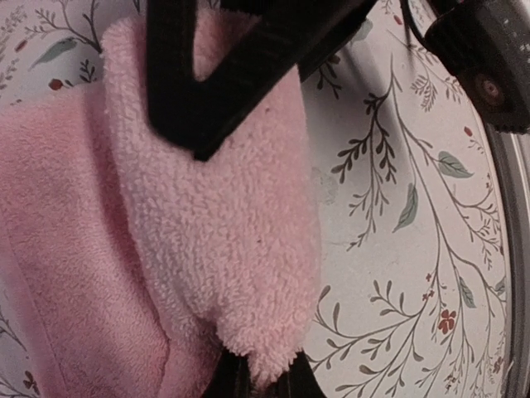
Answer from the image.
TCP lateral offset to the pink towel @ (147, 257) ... left 3.6 centimeters
